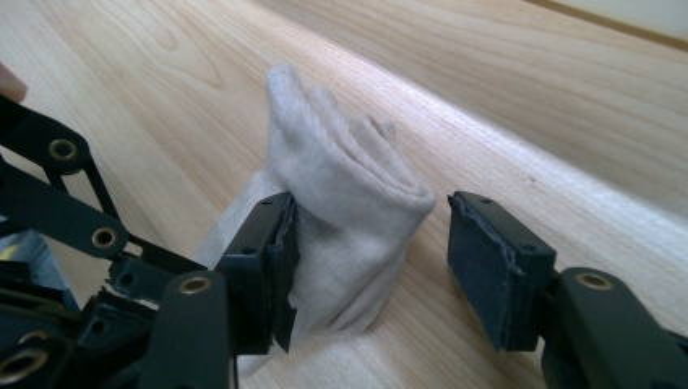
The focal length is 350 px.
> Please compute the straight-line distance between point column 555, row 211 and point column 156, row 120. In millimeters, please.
~181 mm
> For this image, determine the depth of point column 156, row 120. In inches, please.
~7.1 in
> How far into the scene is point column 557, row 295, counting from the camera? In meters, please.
~0.061 m
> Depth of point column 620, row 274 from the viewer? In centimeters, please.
~9.2 cm
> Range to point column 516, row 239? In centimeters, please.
~6.6 cm
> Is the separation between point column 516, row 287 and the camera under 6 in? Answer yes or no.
yes
